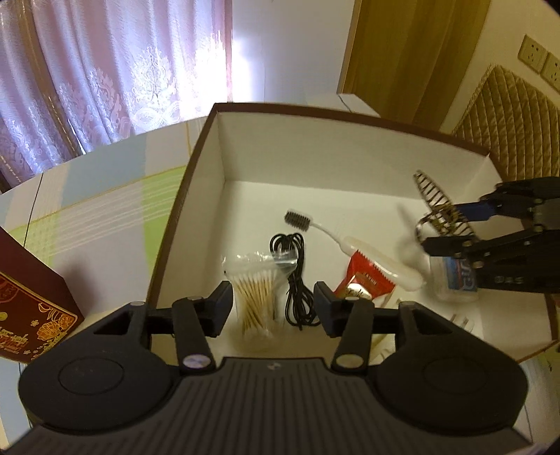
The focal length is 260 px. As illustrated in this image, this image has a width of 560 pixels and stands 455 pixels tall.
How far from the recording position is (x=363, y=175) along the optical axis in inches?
12.05

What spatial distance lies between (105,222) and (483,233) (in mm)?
490

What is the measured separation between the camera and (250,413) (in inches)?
1.70

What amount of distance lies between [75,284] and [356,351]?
31.5cm

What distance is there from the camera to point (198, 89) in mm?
1170

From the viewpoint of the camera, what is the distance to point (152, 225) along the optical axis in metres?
0.291

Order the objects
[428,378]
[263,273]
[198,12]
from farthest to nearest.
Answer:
[198,12]
[263,273]
[428,378]

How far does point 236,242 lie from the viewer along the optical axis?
28.6 cm

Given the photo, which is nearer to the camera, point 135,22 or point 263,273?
point 263,273

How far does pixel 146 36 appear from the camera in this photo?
825 mm

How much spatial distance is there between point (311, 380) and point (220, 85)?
139.7 centimetres

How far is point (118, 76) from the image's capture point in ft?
3.012

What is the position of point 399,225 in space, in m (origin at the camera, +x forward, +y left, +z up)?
(0.310, -0.162, -0.002)

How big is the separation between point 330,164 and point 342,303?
220 millimetres

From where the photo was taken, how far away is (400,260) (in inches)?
11.08

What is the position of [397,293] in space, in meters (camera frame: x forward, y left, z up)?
(0.236, -0.125, -0.070)

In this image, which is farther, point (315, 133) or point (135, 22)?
point (135, 22)

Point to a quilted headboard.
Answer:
(508, 116)
